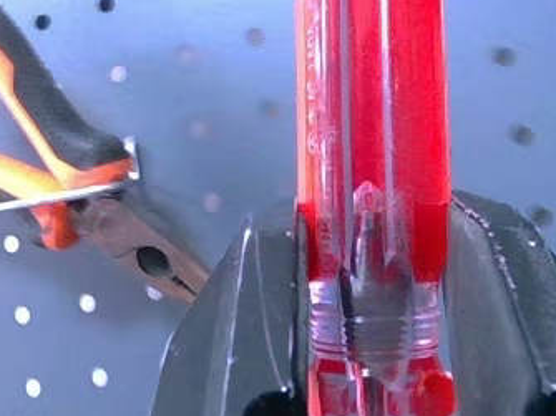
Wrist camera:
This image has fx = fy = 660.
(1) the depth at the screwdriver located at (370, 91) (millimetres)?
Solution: 96 mm
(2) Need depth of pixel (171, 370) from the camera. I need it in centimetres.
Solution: 7.1 cm
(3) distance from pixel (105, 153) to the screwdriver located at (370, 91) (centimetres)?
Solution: 10.6 cm
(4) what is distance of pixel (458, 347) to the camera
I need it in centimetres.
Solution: 8.9 cm
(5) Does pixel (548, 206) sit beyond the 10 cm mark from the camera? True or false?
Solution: true
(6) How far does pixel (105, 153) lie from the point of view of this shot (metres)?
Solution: 0.183 m
